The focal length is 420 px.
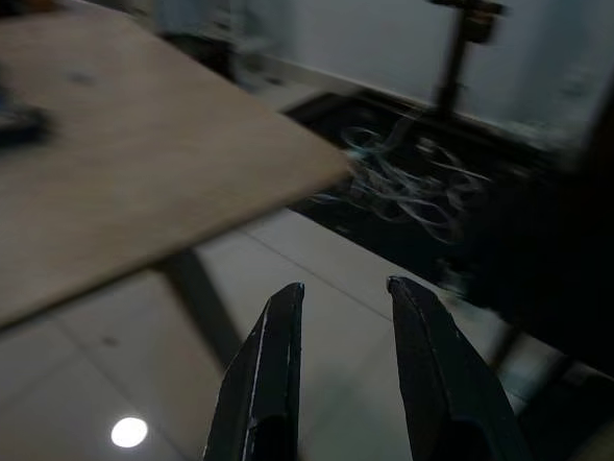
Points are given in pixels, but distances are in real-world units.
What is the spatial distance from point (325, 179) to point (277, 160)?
0.155ft

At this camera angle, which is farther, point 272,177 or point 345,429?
point 345,429

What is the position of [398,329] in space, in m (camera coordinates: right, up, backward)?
(0.021, -0.023, -0.098)

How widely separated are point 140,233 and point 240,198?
0.233ft

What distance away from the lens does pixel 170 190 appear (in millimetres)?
313

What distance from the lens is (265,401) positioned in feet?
0.23

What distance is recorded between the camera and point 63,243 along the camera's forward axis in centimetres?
27.3

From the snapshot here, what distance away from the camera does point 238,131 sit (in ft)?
1.25

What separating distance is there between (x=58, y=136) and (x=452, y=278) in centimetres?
96.9

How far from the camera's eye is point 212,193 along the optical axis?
1.016 ft

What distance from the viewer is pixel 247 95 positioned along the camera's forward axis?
442 millimetres

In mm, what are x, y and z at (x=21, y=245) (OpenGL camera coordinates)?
(-183, -10, -272)

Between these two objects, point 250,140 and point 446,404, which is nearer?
point 446,404

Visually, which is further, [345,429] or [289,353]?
[345,429]

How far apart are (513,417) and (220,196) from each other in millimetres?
263

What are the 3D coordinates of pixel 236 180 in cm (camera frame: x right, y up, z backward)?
(-5.4, 3.8, -32.1)

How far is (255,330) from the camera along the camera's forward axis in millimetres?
88

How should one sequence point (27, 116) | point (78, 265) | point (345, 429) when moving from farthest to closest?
point (345, 429), point (27, 116), point (78, 265)

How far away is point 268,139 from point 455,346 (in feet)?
1.03

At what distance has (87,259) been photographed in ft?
0.85

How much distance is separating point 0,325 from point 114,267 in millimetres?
62

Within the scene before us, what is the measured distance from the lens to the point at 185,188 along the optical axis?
0.32 meters

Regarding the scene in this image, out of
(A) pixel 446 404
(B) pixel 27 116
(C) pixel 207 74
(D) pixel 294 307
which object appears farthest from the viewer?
(C) pixel 207 74
